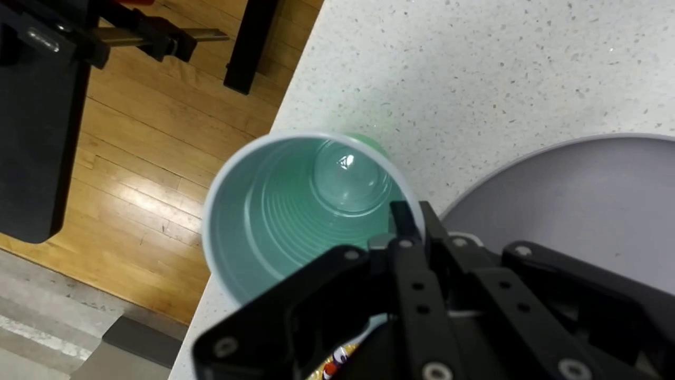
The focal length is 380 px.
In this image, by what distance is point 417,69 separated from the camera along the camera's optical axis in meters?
0.250

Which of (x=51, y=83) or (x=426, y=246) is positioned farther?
(x=51, y=83)

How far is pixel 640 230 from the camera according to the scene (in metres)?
0.275

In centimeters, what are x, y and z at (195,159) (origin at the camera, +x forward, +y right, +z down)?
(122.6, -46.4, -8.4)

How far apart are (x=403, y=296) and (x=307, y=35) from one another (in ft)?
3.515

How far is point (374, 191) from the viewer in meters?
0.265

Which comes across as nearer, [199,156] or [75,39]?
[75,39]

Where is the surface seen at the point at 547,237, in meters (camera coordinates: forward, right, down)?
(0.283, 0.152, 0.038)

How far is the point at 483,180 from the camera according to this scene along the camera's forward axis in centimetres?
25.7

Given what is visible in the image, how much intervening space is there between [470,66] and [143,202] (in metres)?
1.300

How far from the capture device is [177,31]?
13.20 inches

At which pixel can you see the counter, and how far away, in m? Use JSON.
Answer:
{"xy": [474, 68], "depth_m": 0.247}

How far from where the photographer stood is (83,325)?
1524 mm

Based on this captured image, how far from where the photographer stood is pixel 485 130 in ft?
0.856

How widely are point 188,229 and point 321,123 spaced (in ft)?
3.920

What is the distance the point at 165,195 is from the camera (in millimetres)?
1285
